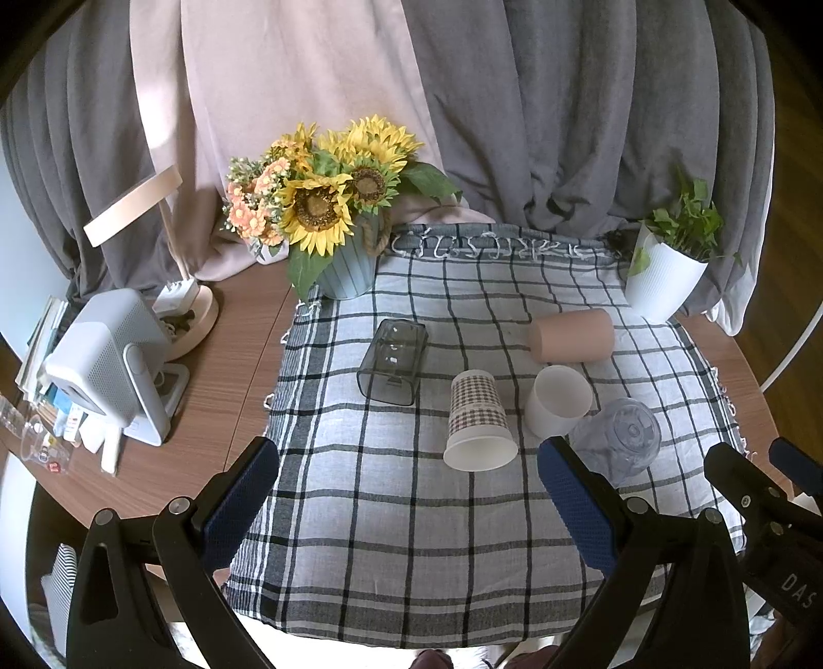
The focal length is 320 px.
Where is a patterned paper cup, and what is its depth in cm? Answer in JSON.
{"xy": [481, 444], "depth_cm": 28.9}
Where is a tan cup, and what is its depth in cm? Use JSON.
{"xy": [581, 335], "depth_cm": 36.9}
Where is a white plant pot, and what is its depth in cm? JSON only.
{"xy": [656, 291], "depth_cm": 41.6}
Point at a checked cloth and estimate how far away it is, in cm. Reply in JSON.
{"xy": [375, 544], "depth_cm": 27.4}
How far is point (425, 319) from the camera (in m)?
0.476
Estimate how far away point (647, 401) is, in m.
0.356
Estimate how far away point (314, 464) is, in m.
0.332
